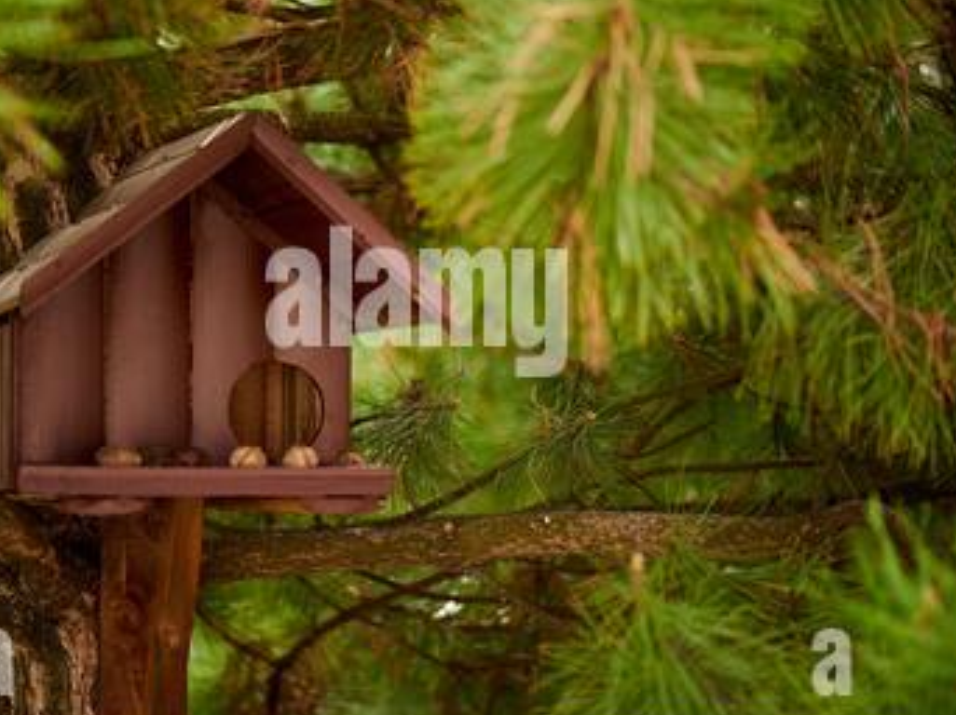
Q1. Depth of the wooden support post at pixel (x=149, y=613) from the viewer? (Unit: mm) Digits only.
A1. 1831

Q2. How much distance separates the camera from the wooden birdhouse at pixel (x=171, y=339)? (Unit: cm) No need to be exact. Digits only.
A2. 173

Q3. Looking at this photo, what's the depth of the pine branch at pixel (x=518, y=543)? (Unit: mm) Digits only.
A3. 1867

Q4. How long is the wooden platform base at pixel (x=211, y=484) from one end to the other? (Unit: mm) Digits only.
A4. 198

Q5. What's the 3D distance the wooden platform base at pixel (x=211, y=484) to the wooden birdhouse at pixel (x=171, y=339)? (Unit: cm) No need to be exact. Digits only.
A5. 10

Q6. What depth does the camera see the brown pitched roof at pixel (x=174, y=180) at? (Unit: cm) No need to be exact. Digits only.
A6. 167

